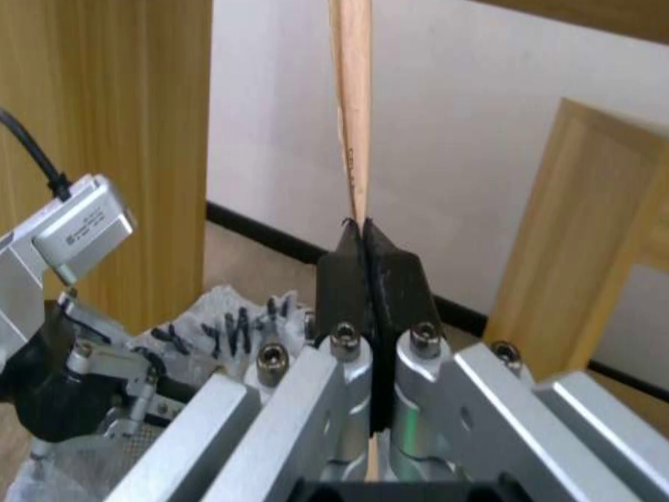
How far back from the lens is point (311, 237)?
approx. 109.8 cm
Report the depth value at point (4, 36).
approx. 39.1 cm
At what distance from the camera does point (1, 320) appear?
approx. 21.9 cm
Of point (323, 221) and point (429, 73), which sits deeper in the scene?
point (323, 221)
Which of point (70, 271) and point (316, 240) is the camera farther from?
point (316, 240)
